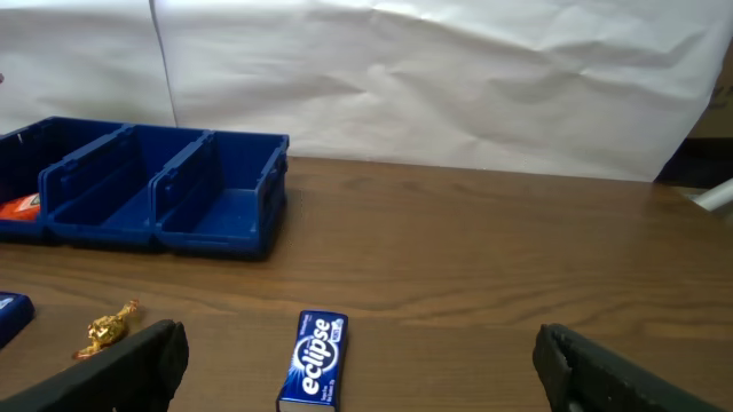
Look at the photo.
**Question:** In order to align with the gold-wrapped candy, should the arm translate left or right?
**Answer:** Going by the photo, left.

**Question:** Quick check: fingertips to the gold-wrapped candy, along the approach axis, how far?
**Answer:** Around 12.4 centimeters forward.

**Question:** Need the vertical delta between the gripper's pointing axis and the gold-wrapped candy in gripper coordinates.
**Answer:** Should be 13.4 centimeters down.

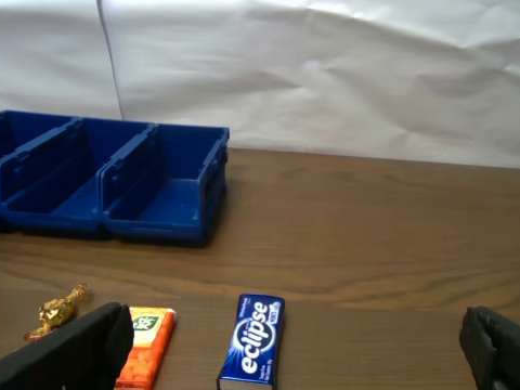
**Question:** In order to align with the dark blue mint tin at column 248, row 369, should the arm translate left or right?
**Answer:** Going by the photo, left.

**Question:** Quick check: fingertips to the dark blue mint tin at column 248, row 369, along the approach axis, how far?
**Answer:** Around 8.0 centimeters forward.

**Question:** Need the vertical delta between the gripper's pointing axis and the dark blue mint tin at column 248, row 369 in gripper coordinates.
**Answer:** Should be 13.9 centimeters down.

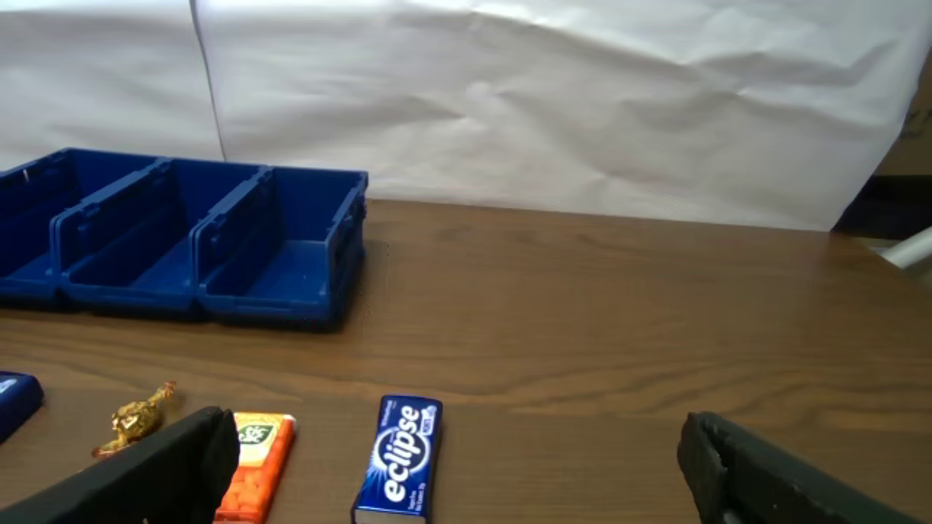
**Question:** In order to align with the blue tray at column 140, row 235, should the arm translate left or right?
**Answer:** Going by the photo, left.

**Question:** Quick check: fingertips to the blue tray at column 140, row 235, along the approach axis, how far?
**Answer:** Around 29.8 centimeters forward.

